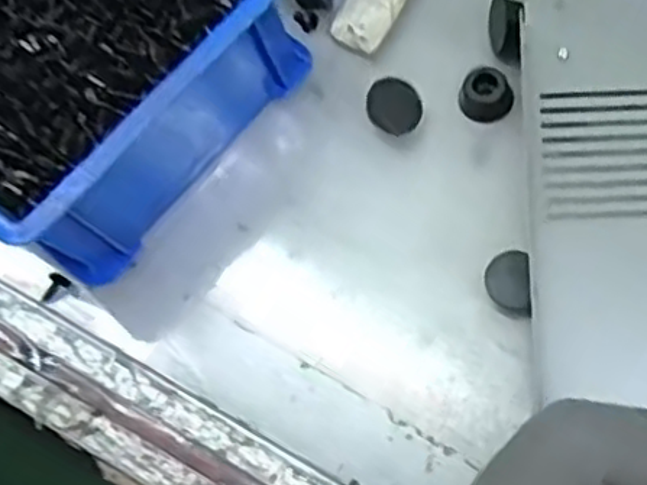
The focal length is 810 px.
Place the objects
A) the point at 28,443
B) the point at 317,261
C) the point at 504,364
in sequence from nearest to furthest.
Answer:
the point at 504,364
the point at 317,261
the point at 28,443

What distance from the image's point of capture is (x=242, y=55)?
35.1cm

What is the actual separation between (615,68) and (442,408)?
0.543 feet

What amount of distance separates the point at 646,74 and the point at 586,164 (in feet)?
0.164

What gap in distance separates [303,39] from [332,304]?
0.406 ft

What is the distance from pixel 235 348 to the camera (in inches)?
14.20

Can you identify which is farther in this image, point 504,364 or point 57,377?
point 57,377

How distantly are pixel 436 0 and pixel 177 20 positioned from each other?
4.68 inches

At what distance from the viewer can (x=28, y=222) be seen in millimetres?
327

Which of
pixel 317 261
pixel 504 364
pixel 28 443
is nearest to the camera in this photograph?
pixel 504 364

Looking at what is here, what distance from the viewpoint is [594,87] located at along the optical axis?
0.344 m

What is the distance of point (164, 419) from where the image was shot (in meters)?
0.357

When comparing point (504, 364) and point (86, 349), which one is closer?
point (504, 364)

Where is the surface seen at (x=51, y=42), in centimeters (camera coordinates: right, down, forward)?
(-9.6, -7.3, 35.1)

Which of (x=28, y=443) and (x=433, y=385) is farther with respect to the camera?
(x=28, y=443)

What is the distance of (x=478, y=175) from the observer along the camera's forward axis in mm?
362

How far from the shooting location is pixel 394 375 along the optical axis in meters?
0.342

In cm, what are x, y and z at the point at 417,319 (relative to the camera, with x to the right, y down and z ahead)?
(4.0, 3.2, 34.7)

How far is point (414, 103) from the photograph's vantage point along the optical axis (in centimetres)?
36.9

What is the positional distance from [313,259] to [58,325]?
0.109m

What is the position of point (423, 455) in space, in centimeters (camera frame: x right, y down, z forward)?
(4.1, 8.7, 33.0)

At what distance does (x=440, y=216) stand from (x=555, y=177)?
0.055 metres

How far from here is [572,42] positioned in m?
0.350
